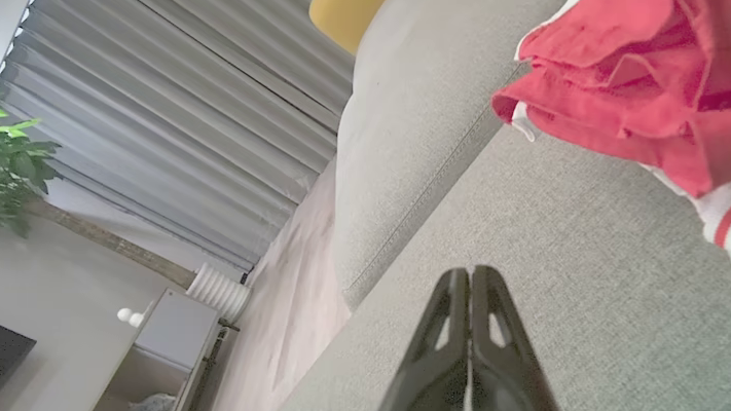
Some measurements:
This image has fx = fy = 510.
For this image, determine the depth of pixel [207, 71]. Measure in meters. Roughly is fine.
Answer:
Around 3.62 meters.
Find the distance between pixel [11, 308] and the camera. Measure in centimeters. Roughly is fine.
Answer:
Looks like 288 centimeters.
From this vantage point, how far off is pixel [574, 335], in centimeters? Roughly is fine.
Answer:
18 centimeters, roughly.
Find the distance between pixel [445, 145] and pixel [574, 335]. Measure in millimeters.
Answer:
Roughly 444 millimeters.
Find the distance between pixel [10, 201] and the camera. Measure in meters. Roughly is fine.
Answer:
The camera is 3.21 meters from pixel [10, 201].
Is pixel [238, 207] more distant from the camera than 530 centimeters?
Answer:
Nope
